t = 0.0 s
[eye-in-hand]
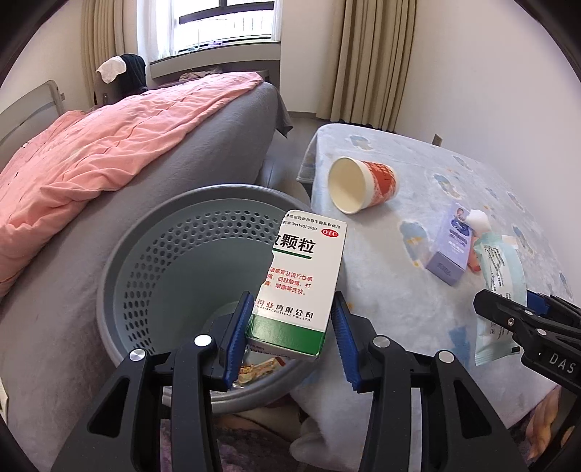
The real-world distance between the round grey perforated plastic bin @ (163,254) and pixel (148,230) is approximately 4.9 cm.
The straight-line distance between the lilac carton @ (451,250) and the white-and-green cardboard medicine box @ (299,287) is 20.8 cm.
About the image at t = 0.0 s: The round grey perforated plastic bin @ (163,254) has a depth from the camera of 28.5 cm.
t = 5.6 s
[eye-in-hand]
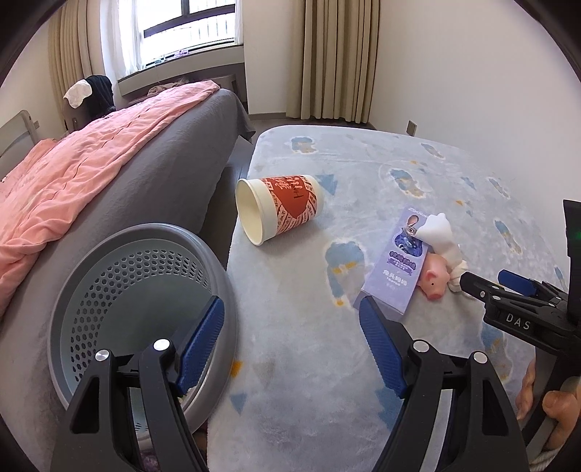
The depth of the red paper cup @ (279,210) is 21.2 cm.
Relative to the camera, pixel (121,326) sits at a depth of 27.1 cm.
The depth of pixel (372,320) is 9.8 cm.
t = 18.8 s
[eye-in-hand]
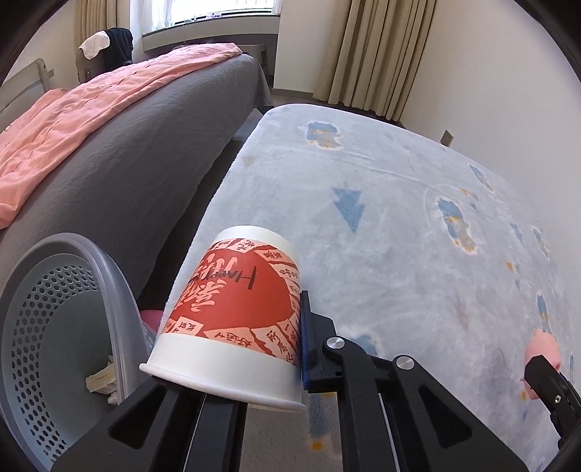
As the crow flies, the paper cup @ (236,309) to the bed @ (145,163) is 39.1 cm.
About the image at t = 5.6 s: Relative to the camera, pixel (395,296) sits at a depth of 17.0 cm.
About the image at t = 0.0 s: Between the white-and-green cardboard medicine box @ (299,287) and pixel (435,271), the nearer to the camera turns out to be the white-and-green cardboard medicine box @ (299,287).
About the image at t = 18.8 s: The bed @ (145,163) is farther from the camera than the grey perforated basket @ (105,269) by 20.5 cm.
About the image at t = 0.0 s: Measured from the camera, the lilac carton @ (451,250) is 21.0 cm away.
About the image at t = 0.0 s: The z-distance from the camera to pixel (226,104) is 55.7 cm.
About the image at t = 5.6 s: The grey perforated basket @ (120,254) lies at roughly 24.9 cm from the camera.
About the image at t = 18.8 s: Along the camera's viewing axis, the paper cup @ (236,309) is 7.6 cm out.
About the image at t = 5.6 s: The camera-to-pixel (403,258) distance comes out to 19.6 cm.
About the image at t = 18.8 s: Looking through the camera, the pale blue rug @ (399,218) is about 20.4 cm away.
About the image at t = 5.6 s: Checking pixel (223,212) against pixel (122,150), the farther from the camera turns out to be pixel (223,212).
